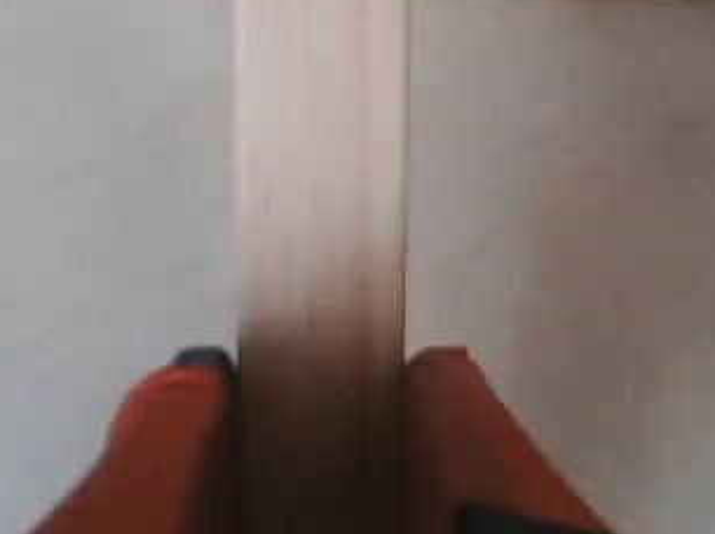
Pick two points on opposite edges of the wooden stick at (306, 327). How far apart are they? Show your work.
True span ≈ 1.5 cm
Endpoints: (240, 328), (402, 327)
Span in pixels = √((402 - 240)² + (328 - 327)²) = 162 px
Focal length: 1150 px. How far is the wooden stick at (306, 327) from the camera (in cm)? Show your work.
Depth = focal length × true span / span in pixels = 1150 × 1.5 / 162 = 10.6 cm
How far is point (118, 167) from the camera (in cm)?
18.4
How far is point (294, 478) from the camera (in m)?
0.089
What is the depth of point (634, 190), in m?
0.186
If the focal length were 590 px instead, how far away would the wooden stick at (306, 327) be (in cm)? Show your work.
Depth = focal length × true span / span in pixels = 590 × 1.5 / 162 = 5.5 cm
